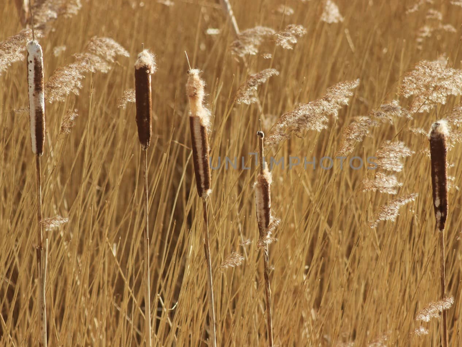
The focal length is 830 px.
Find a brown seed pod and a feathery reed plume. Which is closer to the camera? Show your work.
Brown seed pod: at (199, 132), depth ~ 113.3 cm
Feathery reed plume: at (312, 113), depth ~ 145.9 cm
Compare the depths: 113.3 < 145.9
Closer to the camera: brown seed pod
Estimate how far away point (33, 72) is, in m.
1.173
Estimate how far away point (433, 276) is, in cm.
160.4
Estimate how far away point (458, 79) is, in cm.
152.7
